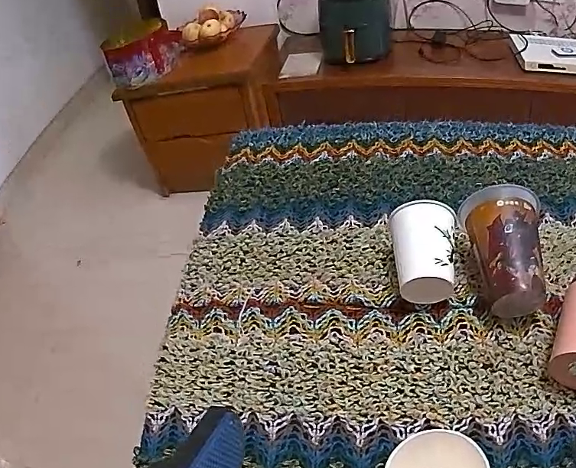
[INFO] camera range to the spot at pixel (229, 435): 10.7 cm.
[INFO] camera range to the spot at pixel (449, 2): 150.9 cm.
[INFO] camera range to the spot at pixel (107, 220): 176.0 cm.
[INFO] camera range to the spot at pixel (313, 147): 67.0 cm.
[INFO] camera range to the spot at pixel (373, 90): 142.0 cm.
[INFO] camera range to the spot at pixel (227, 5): 157.3 cm.
